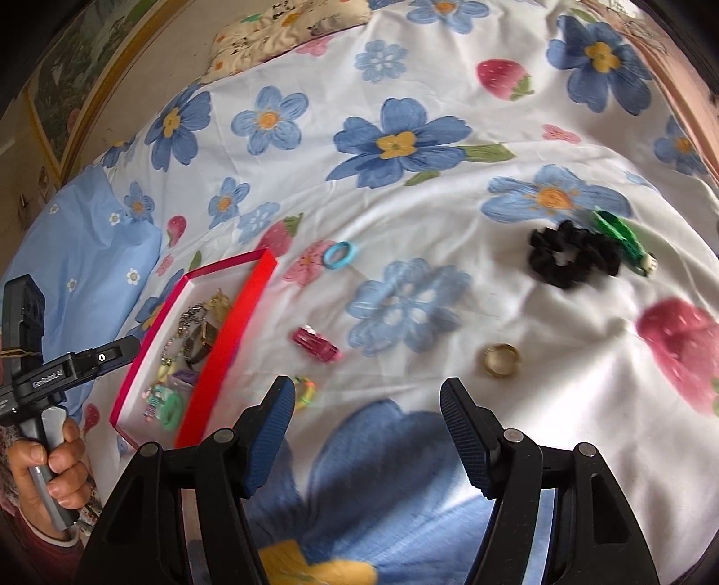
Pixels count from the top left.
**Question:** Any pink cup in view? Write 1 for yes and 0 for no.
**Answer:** 0

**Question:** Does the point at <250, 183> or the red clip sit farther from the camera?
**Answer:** The point at <250, 183>

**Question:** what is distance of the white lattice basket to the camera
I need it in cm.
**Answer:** Not in frame

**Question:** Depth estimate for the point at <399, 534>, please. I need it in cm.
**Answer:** 9.5 cm

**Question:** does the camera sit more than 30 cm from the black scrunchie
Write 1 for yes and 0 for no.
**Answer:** 0

